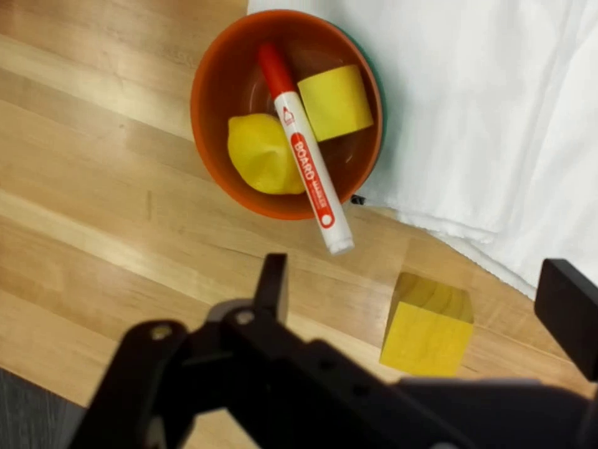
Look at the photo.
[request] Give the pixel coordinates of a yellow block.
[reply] column 427, row 340
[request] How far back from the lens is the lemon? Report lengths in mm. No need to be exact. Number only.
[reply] 281
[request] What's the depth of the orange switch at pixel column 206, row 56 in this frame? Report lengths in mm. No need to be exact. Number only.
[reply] not visible
